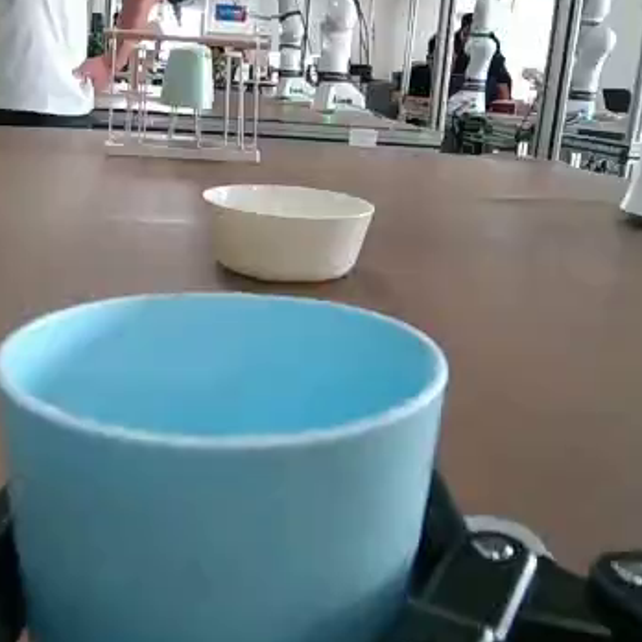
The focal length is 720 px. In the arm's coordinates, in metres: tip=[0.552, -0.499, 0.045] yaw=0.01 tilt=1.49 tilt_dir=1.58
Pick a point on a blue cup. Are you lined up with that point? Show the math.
Blue cup: pixel (224, 451)
Going straight down, the gripper lands at: (236, 461)
Gap right in the image ≈ 0.001 m
Gap up in the image ≈ -0.063 m
Image right, in the arm's axes = (cos(yaw), sin(yaw)) = (cos(0.01), sin(0.01)) = (1.000, 0.010)
Image up, in the arm's axes = (-sin(yaw), cos(yaw)) = (-0.010, 1.000)
Move = gap right × image right + gap up × image up = 0.001 × (1.000, 0.010) + (-0.063) × (-0.010, 1.000) = (0.002, -0.063) m
Target = tip + move = (0.552, -0.499) + (0.002, -0.063) = (0.554, -0.562) m
Length of the move = √(0.002² + (-0.063)²) = 0.063 m
Lined up (within 0.02 m)? 0.063 ≥ 0.02, so no
